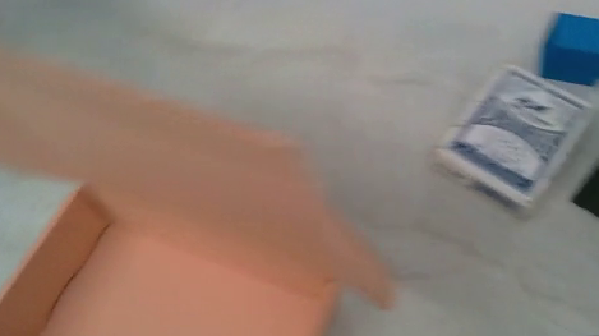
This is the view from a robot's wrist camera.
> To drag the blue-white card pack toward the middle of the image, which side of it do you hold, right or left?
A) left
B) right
A
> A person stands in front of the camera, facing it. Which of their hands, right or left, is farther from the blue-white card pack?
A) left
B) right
B
